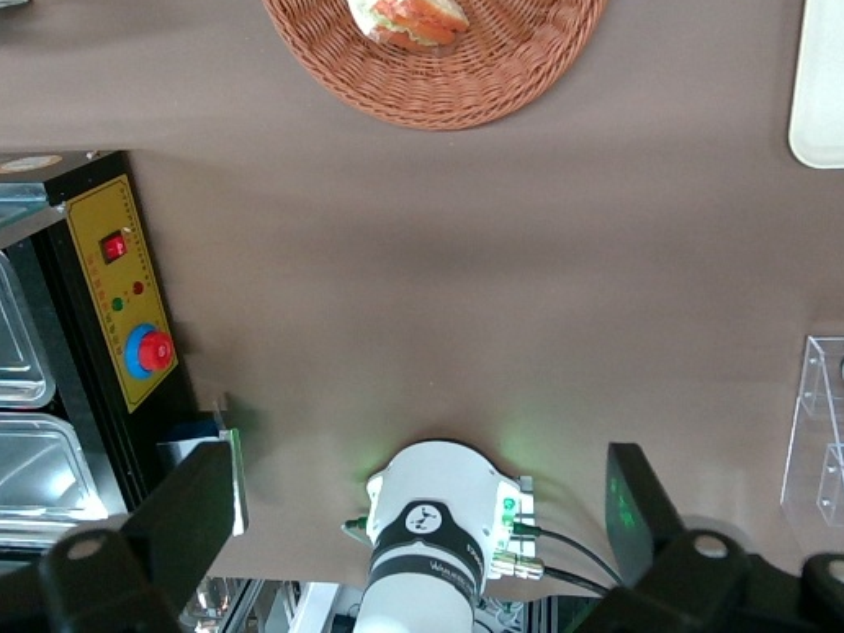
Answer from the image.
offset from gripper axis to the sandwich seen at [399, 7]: left: 4 centimetres, then up: 17 centimetres
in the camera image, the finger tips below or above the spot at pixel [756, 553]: above
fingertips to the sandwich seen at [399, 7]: 37 centimetres
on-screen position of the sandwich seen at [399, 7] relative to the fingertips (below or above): above
